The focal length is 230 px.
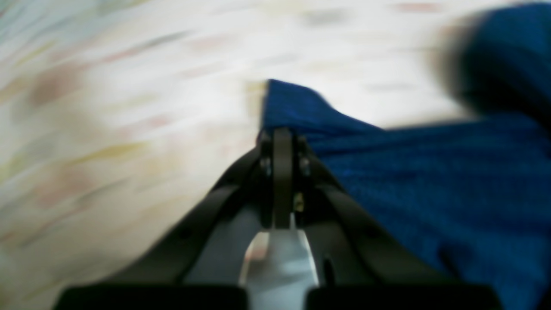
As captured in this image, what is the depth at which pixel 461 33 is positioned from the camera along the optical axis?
0.414 ft

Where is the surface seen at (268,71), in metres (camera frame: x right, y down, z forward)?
(-0.006, -0.046, 0.126)

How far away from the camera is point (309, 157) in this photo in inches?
3.85

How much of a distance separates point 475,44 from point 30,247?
9.98 inches

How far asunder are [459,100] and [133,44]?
182 mm

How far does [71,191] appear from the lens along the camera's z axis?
0.394 feet

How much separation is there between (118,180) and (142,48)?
0.07m

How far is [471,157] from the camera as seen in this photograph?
122 millimetres

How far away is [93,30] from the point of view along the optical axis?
0.13 metres

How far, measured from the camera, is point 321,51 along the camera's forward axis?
127mm

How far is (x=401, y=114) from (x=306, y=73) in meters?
0.05

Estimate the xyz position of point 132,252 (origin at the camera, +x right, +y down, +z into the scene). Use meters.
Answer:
(-0.072, 0.047, 0.114)

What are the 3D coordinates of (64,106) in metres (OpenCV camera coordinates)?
(-0.119, -0.028, 0.128)

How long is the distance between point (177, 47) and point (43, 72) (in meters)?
0.08

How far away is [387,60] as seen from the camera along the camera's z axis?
0.409 feet

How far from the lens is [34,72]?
132mm

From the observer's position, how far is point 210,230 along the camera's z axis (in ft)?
0.21

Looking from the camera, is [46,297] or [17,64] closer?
[46,297]

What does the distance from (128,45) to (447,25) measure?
0.585 ft
